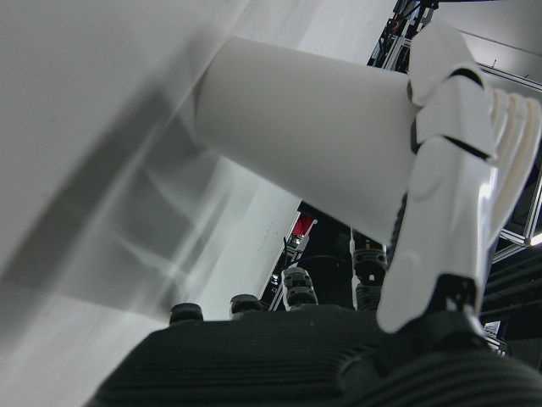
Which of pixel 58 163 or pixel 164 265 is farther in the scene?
pixel 164 265

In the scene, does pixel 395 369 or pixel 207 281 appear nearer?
pixel 395 369

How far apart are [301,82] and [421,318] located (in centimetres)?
9.8

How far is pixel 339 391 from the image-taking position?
0.072m

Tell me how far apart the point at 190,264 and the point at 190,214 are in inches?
1.74

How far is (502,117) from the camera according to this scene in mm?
102

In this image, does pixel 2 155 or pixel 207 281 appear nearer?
pixel 2 155

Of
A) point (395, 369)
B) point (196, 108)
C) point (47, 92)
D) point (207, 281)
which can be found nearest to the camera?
point (395, 369)

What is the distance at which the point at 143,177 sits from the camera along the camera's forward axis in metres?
0.153

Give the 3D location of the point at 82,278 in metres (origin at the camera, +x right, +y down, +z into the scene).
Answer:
(-0.069, 0.026, 0.142)

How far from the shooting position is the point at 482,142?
83mm

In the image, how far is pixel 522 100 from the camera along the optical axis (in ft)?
0.348

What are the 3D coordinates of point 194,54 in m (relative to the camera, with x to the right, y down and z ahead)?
(-0.030, -0.059, 0.152)

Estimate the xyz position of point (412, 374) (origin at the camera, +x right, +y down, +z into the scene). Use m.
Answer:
(0.024, 0.029, 0.068)

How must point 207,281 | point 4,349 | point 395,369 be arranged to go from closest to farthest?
point 395,369, point 4,349, point 207,281

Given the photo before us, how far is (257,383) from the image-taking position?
2.96 inches

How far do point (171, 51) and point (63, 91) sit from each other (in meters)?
0.047

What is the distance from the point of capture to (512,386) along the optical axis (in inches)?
2.48

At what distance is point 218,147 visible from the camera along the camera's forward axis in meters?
0.177

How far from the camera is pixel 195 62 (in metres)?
0.155

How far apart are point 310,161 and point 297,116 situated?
0.055 feet

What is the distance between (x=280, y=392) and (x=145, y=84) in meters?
0.105
